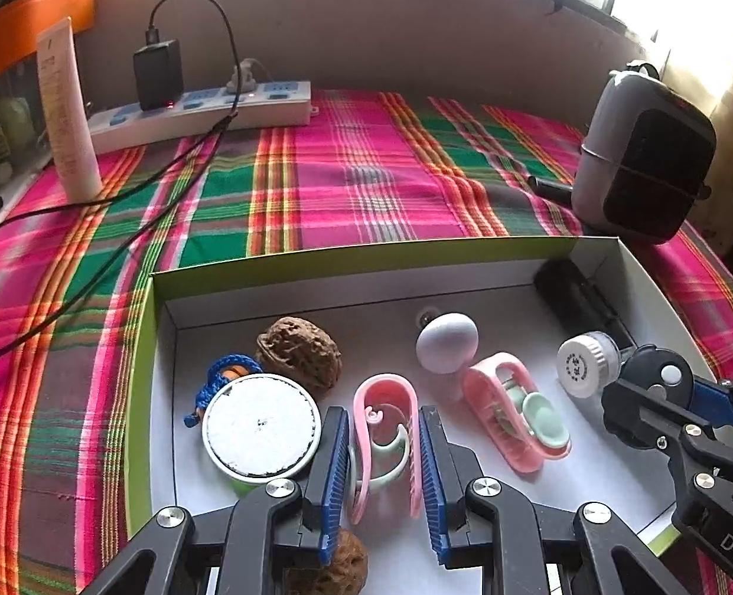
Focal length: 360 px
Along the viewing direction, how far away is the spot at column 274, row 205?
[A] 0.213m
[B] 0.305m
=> A
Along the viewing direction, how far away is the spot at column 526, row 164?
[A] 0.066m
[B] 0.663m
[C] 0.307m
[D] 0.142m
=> C
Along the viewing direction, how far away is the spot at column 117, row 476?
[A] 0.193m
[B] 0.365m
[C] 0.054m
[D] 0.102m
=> D
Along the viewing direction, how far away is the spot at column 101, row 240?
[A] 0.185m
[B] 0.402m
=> A
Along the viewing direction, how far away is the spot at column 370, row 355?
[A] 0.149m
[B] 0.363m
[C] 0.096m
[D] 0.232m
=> A
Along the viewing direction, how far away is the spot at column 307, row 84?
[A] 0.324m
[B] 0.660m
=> A
